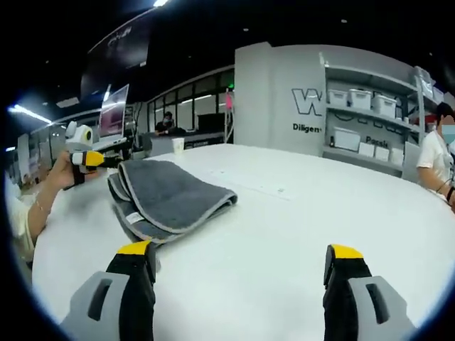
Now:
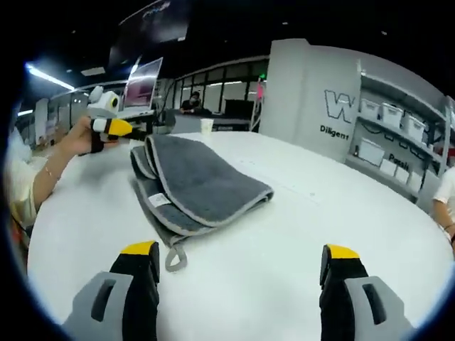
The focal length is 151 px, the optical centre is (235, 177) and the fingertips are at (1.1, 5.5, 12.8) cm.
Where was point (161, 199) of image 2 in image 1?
[136, 217]
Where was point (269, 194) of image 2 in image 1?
[231, 197]
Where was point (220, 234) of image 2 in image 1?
[188, 240]
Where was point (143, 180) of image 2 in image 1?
[120, 202]
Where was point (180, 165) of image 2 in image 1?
[151, 184]
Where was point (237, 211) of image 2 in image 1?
[201, 217]
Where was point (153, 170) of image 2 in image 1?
[127, 193]
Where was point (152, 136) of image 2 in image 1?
[124, 162]
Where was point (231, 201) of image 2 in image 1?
[196, 209]
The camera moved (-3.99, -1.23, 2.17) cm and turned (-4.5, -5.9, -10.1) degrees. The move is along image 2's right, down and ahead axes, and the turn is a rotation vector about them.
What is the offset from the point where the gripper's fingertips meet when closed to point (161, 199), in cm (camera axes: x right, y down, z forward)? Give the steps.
In image 1: (136, 217)
Lens distortion: too large to triangulate
Depth ≈ 20.2 cm
Right of the camera ≈ -10.9 cm
Down from the camera ≈ 3.3 cm
Offset = (right, down, depth) - fingertips = (-10.9, 3.3, 20.2) - (1.1, 5.5, 12.8) = (-12.0, -2.2, 7.4) cm
Would the fingertips close on that exact spot? no
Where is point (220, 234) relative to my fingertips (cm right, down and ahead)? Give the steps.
In image 1: (188, 240)
Lens distortion: too large to triangulate
Depth ≈ 19.1 cm
Right of the camera ≈ -2.0 cm
Down from the camera ≈ 7.7 cm
Offset = (right, down, depth) - fingertips = (-2.0, 7.7, 19.1) - (1.1, 5.5, 12.8) = (-3.1, 2.2, 6.3) cm
Would the fingertips close on that exact spot? no
